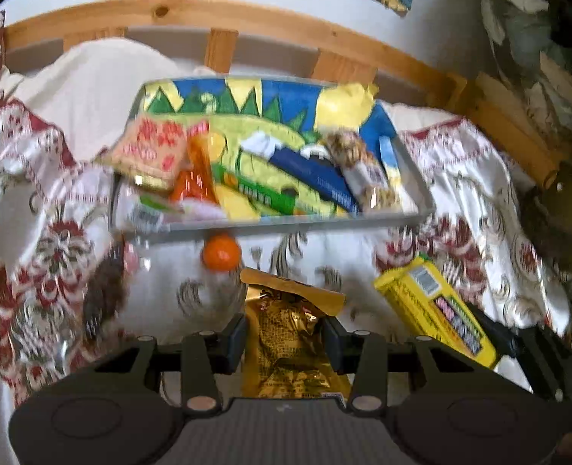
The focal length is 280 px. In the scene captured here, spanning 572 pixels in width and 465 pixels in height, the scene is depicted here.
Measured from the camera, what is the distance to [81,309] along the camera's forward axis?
0.567ft

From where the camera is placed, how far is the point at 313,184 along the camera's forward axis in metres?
0.316

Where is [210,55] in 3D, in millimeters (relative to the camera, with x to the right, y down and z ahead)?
(-121, -290, 382)

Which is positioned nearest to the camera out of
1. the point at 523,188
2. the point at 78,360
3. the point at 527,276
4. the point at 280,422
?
the point at 280,422

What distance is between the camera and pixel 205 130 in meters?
0.240

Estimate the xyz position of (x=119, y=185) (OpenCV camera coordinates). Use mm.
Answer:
(-156, -47, 230)

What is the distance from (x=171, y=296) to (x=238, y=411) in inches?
6.83

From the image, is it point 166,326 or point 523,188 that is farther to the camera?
point 523,188

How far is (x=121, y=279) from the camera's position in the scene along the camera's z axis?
0.615ft

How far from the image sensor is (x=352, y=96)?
408mm

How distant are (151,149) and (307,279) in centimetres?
19.4

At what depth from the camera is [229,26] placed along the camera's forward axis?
0.351 meters

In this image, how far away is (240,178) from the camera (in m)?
0.283

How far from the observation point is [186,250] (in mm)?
241

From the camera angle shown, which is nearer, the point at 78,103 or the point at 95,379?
the point at 95,379

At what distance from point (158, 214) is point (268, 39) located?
1.208ft

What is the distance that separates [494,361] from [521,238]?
0.237m

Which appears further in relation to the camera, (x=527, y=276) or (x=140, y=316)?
(x=527, y=276)

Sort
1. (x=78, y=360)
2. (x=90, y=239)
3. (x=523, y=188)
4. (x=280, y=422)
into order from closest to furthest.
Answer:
1. (x=280, y=422)
2. (x=78, y=360)
3. (x=90, y=239)
4. (x=523, y=188)

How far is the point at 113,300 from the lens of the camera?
0.179 meters

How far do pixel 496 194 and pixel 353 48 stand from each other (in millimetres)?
338

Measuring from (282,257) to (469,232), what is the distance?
0.235 m

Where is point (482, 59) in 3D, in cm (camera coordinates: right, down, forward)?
(48.8, -44.7, 47.9)
